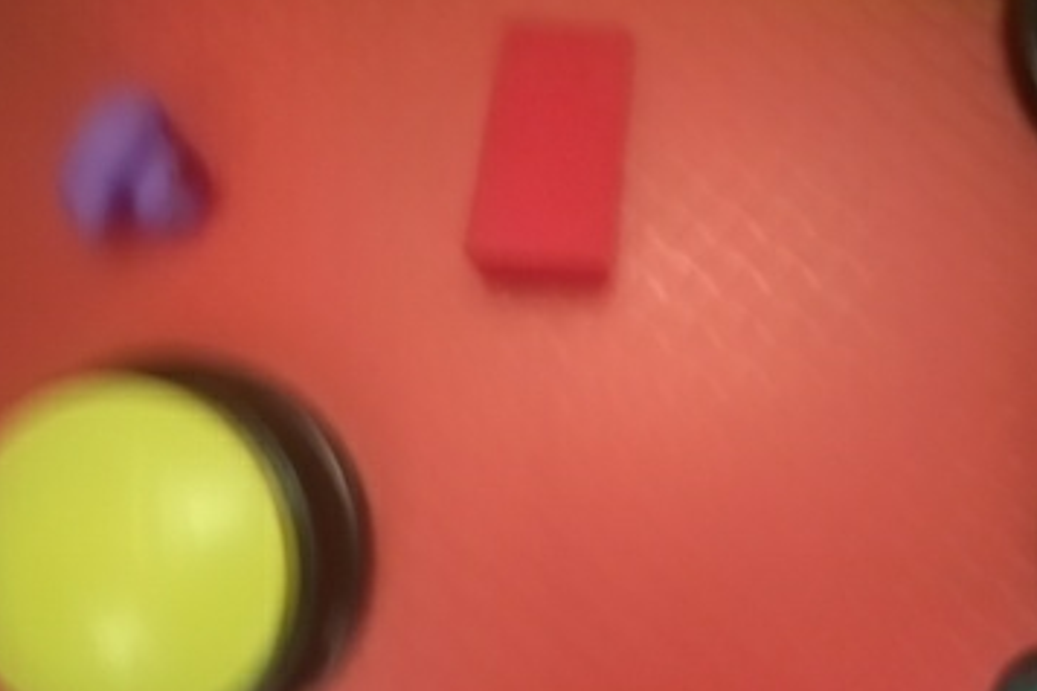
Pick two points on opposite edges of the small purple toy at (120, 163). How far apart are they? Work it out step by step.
True span ≈ 2.8 cm
Opposite edges: (64, 166), (194, 160)
Span in the image = √((194 − 64)² + (166 − 160)²) = 130 px
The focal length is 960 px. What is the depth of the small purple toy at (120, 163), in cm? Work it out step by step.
Depth = focal length × true span ÷ span in the image = 960 × 2.8 ÷ 130 = 20.7 cm
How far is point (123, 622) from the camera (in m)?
0.195
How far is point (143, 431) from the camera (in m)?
0.197
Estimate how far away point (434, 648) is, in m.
0.224
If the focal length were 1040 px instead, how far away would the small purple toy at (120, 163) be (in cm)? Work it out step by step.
Depth = focal length × true span ÷ span in the image = 1040 × 2.8 ÷ 130 = 22.4 cm
